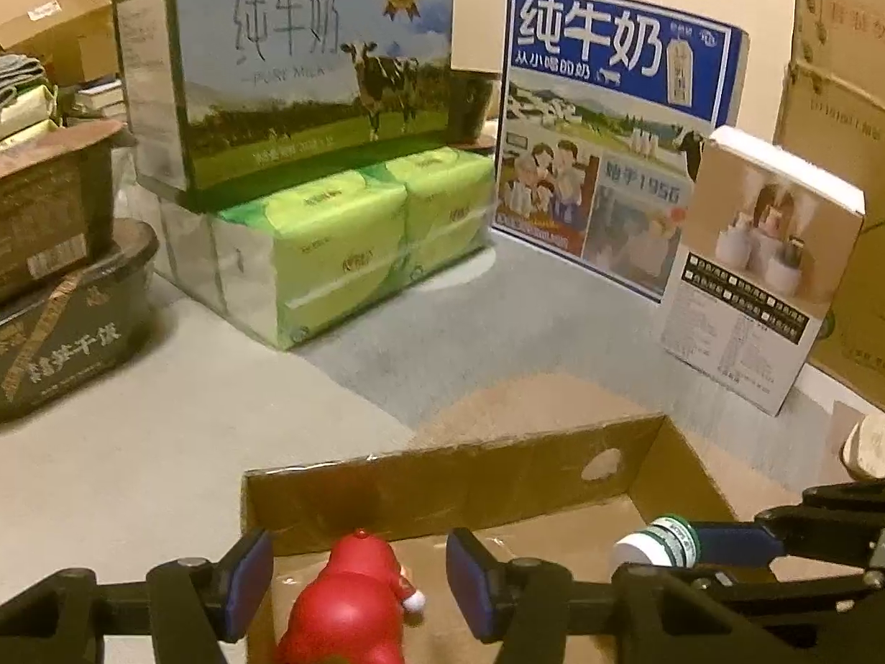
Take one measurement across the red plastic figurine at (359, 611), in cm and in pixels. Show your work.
Real size ≈ 4.2 cm
Edges: (300, 592), (403, 625)
Size in pixels = sqrt((403 - 300)^2 + (625 - 592)^2) = 108 px
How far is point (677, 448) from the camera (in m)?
0.235
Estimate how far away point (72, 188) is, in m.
0.284
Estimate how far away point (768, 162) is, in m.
0.260
